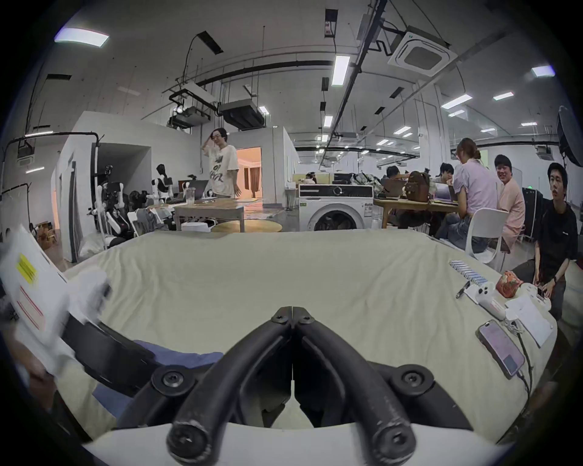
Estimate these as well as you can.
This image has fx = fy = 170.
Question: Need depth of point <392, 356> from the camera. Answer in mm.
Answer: 209

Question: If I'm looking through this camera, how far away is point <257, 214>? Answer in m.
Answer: 5.132

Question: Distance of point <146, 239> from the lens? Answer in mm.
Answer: 869

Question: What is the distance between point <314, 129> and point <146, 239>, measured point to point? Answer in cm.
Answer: 830.6

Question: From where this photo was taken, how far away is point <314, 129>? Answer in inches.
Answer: 284.3

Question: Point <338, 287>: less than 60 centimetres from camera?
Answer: yep

